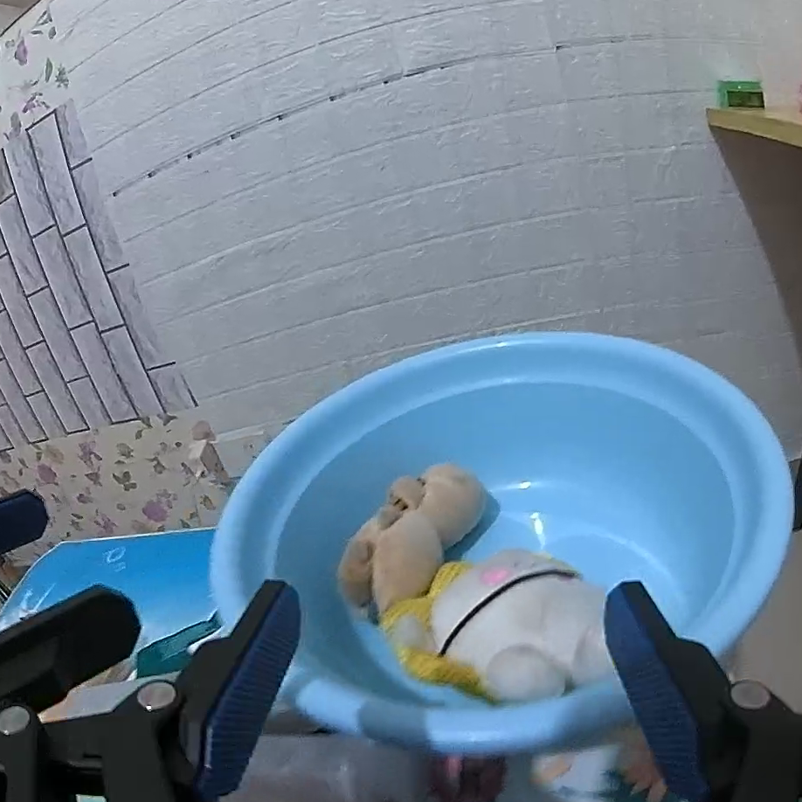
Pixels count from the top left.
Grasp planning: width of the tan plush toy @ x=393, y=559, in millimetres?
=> 42
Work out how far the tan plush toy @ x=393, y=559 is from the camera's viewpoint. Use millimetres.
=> 259
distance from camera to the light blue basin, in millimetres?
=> 297
